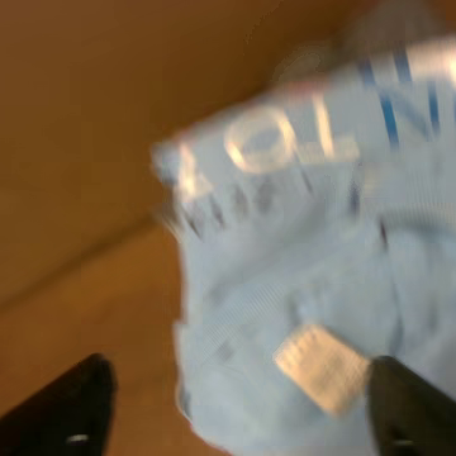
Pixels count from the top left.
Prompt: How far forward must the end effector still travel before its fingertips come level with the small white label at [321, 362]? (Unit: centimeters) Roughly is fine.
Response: Approximately 9 cm

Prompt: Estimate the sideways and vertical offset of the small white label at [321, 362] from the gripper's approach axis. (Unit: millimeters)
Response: Right 40 mm, down 75 mm

